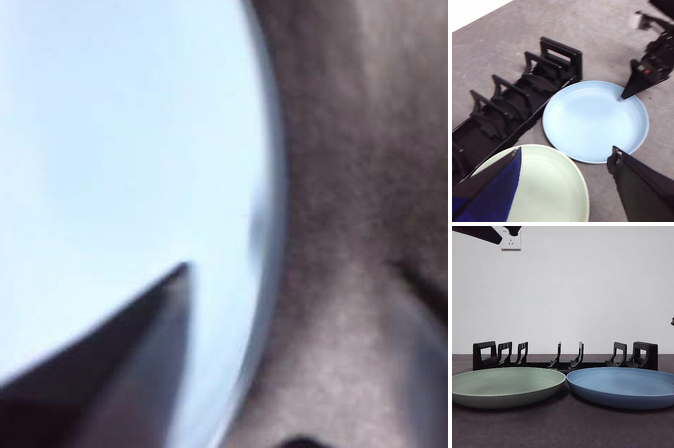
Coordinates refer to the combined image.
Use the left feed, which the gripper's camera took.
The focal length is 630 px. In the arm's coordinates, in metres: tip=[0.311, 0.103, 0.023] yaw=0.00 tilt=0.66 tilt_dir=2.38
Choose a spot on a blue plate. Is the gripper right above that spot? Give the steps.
Blue plate: at (46, 101)
Going straight down, the gripper lands at: (332, 269)
Error right in the image ≈ -0.093 m
Error up in the image ≈ 0.045 m
Image right, in the arm's axes = (cos(yaw), sin(yaw)) = (cos(0.00), sin(0.00)) = (1.000, 0.000)
Image up, in the arm's axes = (-sin(yaw), cos(yaw)) = (0.000, 1.000)
Move = error right × image right + error up × image up = -0.093 × (1.000, 0.000) + 0.045 × (0.000, 1.000) = (-0.093, 0.045) m
Goal = tip + move = (0.311, 0.103) + (-0.093, 0.045) = (0.218, 0.148) m
Distance to move = √((-0.093)² + 0.045²) = 0.103 m
Lined up (within 0.02 m)? 0.103 ≥ 0.02, so no
